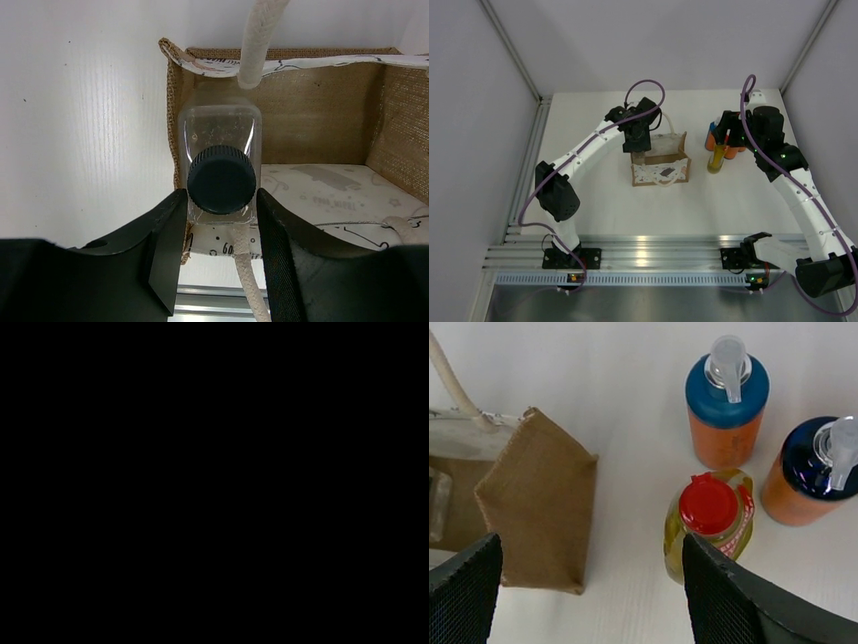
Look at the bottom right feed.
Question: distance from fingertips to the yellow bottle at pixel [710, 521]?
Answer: 8.2 centimeters.

